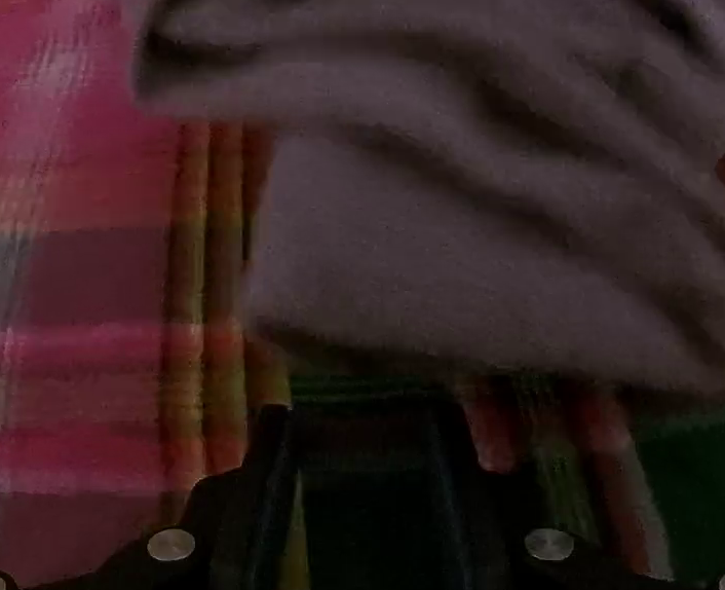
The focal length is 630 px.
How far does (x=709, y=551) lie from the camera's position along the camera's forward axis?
12.0cm

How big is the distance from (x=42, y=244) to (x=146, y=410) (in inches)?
2.53

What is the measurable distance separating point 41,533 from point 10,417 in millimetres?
31

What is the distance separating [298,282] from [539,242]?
42 mm

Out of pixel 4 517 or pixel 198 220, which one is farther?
pixel 198 220

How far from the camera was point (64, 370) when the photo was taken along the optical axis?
5.65 inches

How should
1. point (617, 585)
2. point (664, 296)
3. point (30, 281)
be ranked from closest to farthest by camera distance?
point (617, 585)
point (664, 296)
point (30, 281)

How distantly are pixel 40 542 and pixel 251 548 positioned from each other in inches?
2.71

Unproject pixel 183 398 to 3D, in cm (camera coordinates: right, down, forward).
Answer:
(-4.1, 2.4, 14.1)

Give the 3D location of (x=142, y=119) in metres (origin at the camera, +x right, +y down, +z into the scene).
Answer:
(-0.073, -0.057, 0.196)

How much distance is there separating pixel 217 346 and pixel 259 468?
2.14 inches

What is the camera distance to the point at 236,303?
15.6 cm

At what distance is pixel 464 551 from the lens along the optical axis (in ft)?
0.266

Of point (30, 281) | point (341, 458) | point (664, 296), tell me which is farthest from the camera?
point (30, 281)

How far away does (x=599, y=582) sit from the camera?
0.071 meters

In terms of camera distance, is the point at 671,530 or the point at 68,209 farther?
the point at 68,209

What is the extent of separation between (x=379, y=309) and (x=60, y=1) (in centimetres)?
24.0

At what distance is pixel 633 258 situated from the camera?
0.357ft

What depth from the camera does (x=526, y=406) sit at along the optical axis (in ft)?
0.466

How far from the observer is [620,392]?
0.471 ft

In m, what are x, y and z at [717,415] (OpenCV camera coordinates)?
(0.088, 0.031, 0.139)

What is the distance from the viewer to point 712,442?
5.31 inches

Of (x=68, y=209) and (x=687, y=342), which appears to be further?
(x=68, y=209)
